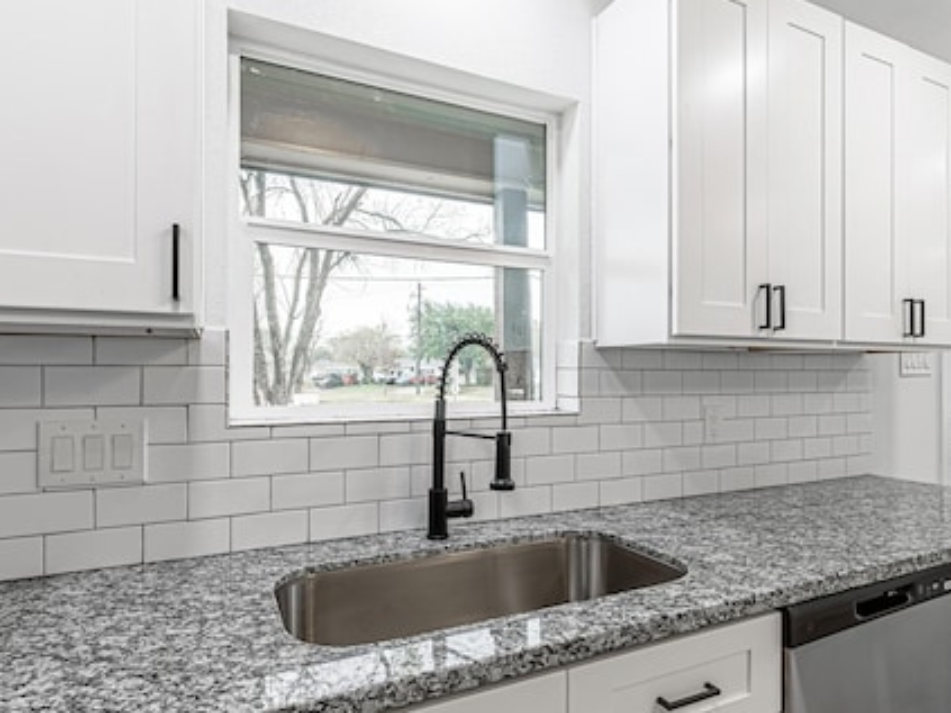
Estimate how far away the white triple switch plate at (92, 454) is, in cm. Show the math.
Edges: (37, 454), (148, 454)
Physical size ≈ 21.4 cm
Size in pixels = 148 - 37 = 111 px
Focal length ≈ 660 px
Depth = focal length × physical size / size in pixels = 660 × 21.4 / 111 = 127.2 cm
